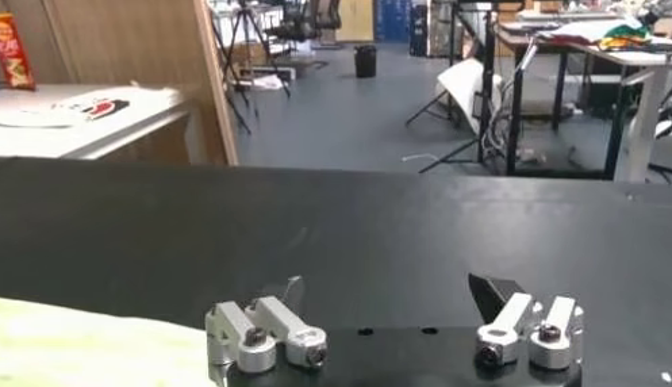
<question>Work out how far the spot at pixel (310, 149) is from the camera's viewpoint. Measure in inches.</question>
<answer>Around 123.6 inches.</answer>
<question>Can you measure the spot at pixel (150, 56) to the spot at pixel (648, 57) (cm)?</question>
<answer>Around 156.4 centimeters.</answer>
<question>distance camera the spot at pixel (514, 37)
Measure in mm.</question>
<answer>Around 2067 millimeters.</answer>
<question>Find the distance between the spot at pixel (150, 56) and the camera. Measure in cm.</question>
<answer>Around 150.5 centimeters.</answer>
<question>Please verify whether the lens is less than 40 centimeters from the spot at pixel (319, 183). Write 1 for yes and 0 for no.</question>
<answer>0</answer>
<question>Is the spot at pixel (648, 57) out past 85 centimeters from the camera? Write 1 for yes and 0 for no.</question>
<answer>1</answer>
